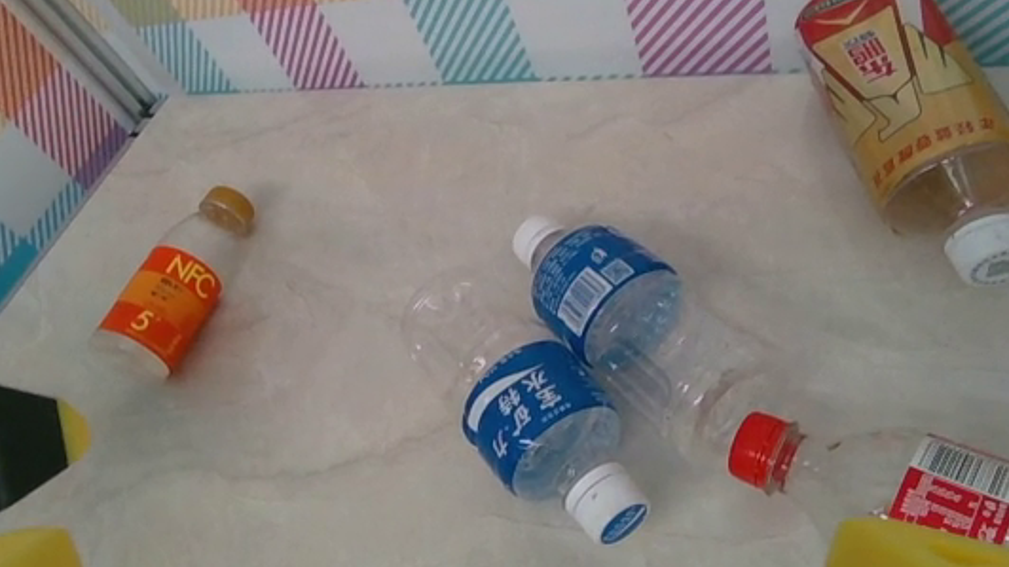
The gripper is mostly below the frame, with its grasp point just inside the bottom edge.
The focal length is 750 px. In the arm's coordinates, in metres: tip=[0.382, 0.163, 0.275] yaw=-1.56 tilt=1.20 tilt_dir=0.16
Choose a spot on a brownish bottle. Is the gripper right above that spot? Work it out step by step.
Brownish bottle: at (943, 156)
Spot straight below the gripper: below the image
Offset right in the image ≈ 0.160 m
Offset up in the image ≈ 0.220 m
Image right, in the arm's axes = (cos(yaw), sin(yaw)) = (cos(-1.56), sin(-1.56)) = (0.011, -1.000)
Image up, in the arm's axes = (-sin(yaw), cos(yaw)) = (1.000, 0.011)
Move = offset right × image right + offset up × image up = 0.160 × (0.011, -1.000) + 0.220 × (1.000, 0.011) = (0.222, -0.158) m
Goal = tip + move = (0.382, 0.163) + (0.222, -0.158) = (0.604, 0.005) m
Length of the move = √(0.222² + (-0.158)²) = 0.272 m
Lined up (within 0.02 m)? 0.272 ≥ 0.02, so no
